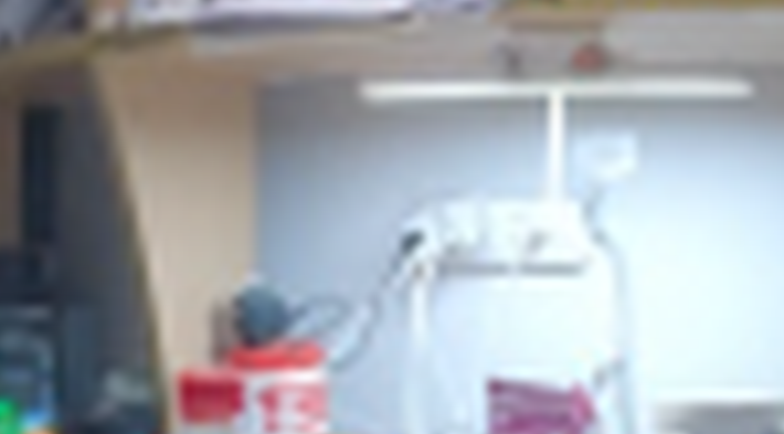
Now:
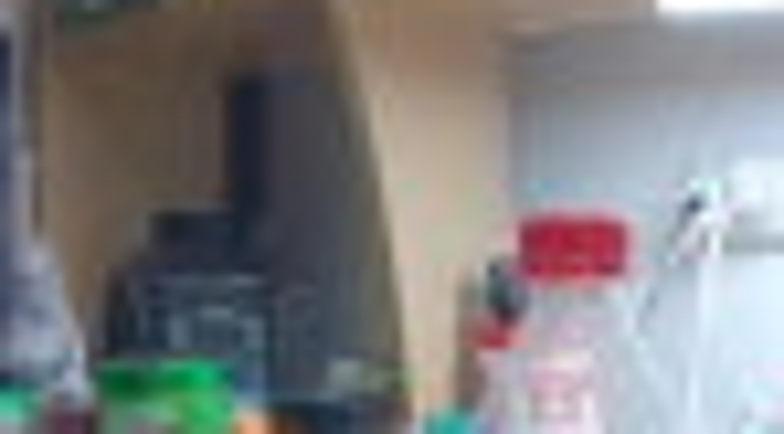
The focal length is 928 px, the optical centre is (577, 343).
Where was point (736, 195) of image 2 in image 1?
[450, 231]
